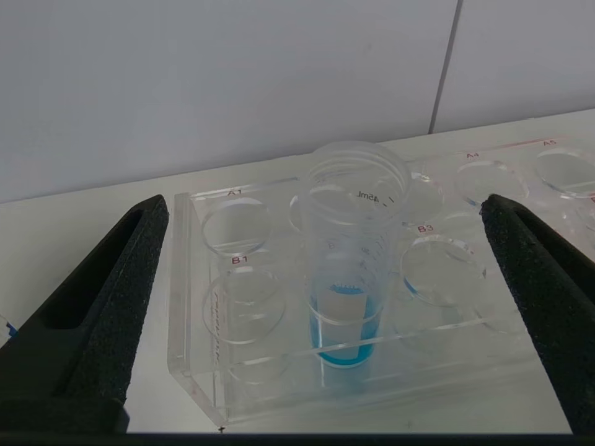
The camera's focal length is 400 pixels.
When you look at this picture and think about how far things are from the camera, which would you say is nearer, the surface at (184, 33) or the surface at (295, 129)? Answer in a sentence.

The nearer to the camera, of the surface at (184, 33) and the surface at (295, 129), is the surface at (184, 33).

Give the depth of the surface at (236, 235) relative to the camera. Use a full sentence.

The distance from the camera to the surface at (236, 235) comes out to 176 mm.

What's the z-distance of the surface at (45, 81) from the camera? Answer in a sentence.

The surface at (45, 81) has a depth from the camera of 232 mm.

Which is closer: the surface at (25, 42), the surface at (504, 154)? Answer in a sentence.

In this photo, of the surface at (25, 42) and the surface at (504, 154), the one closer to the camera is the surface at (504, 154).

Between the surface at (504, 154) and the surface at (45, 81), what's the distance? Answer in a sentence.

The distance separating the surface at (504, 154) and the surface at (45, 81) is roughly 255 mm.

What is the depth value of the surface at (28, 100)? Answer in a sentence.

The camera sees the surface at (28, 100) at a depth of 238 mm.

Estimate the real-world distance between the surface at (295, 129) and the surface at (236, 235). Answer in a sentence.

The surface at (295, 129) and the surface at (236, 235) are 138 mm apart.

